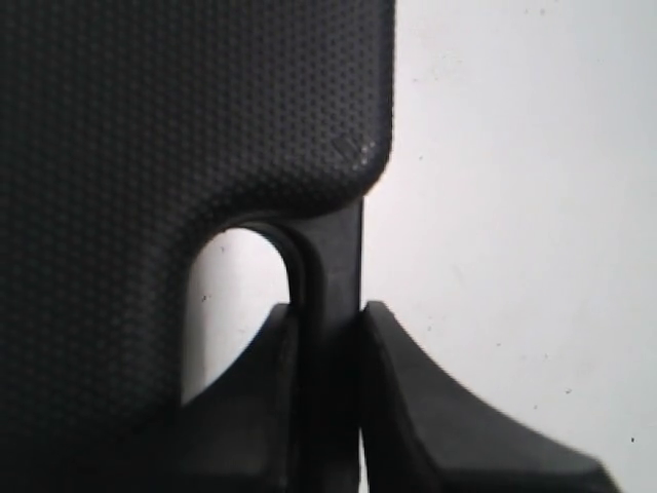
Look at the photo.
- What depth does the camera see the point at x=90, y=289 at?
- Estimated at 74 mm.
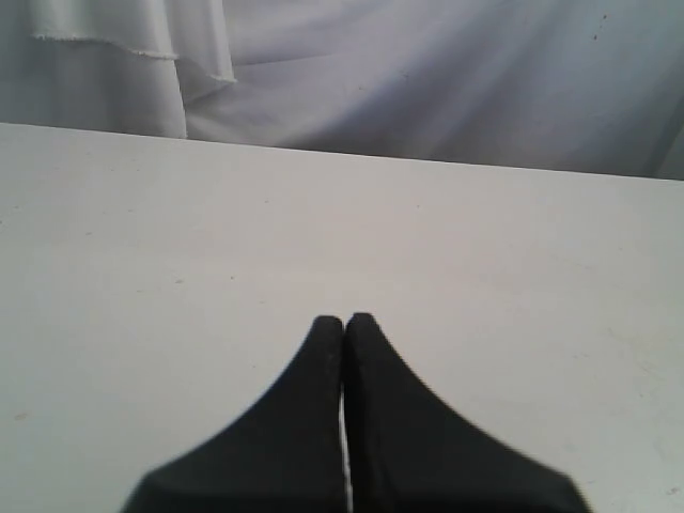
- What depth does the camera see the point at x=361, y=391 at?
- Estimated at 84 mm.
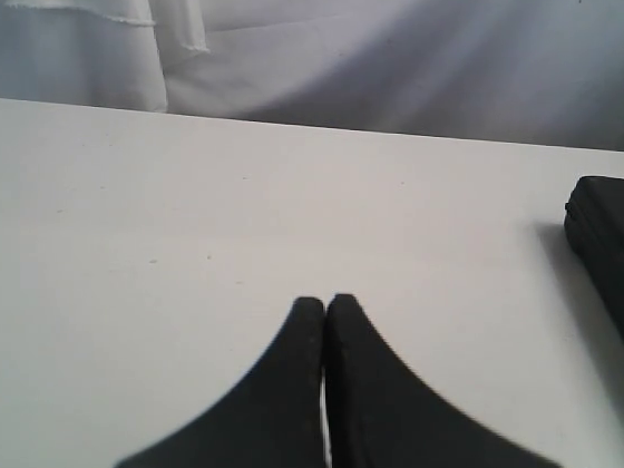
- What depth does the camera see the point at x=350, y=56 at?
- Estimated at 865 mm.
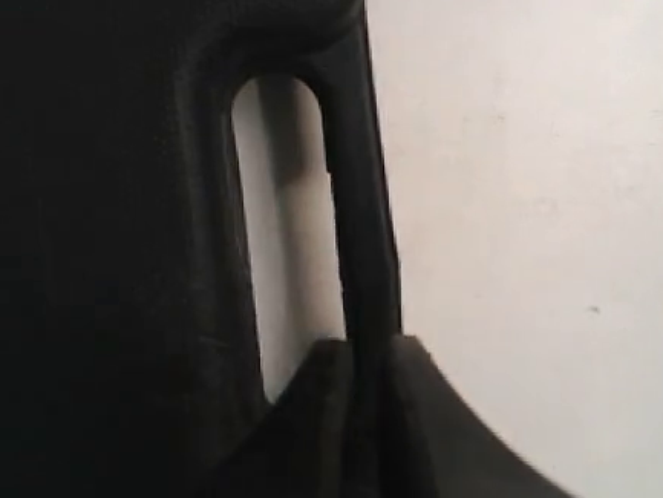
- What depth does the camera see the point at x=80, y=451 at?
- Estimated at 173 mm.
